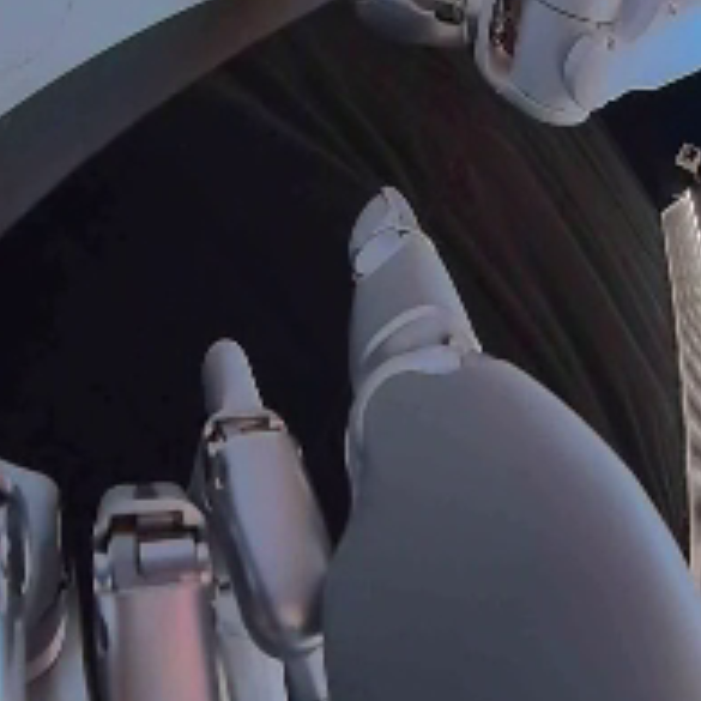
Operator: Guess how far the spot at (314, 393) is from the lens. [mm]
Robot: 649
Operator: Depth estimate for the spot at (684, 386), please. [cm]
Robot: 177.2
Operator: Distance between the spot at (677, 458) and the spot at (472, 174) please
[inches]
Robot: 44.2
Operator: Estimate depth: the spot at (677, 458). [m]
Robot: 1.485
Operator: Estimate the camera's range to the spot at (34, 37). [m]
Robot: 0.197
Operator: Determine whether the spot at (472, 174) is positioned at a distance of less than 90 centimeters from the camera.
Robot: No.
